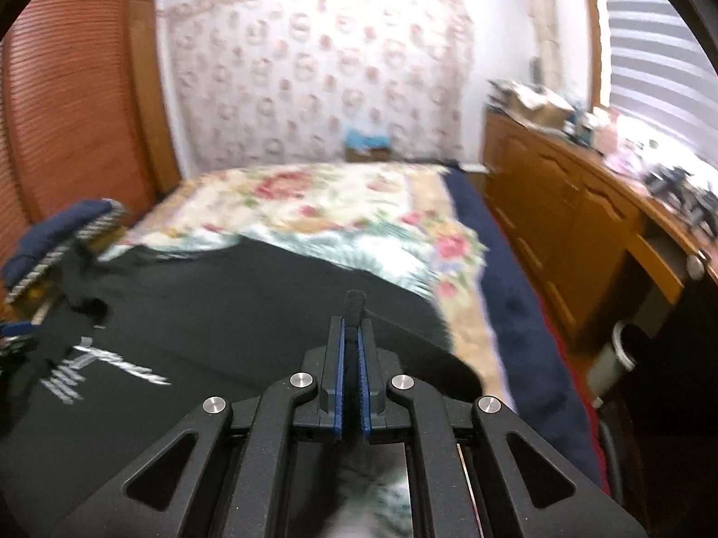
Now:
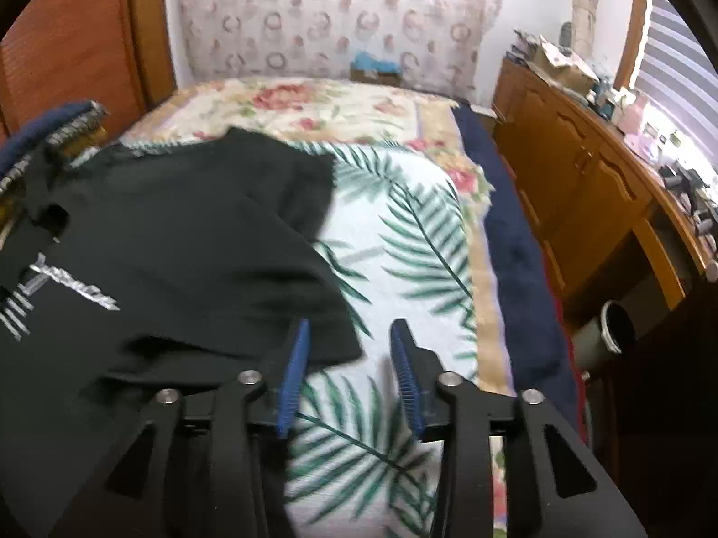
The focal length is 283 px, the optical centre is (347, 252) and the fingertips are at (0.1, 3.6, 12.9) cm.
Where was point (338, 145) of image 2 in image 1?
[338, 231]
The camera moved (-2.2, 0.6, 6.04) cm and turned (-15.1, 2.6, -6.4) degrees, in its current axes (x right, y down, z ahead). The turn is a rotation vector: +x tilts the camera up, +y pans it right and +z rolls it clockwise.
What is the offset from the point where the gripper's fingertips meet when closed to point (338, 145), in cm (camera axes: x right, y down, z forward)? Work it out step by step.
In image 1: (338, 231)
Lens distortion: too large to triangulate
Estimated depth ~ 25.5 cm
Right of the camera ~ -0.9 cm
Down from the camera ~ -10.2 cm
Offset = (right, down, depth) - fingertips = (-0.9, -10.2, 25.5) - (0.1, 3.6, 12.9) = (-1.0, -13.8, 12.6) cm
Between the fingers? no
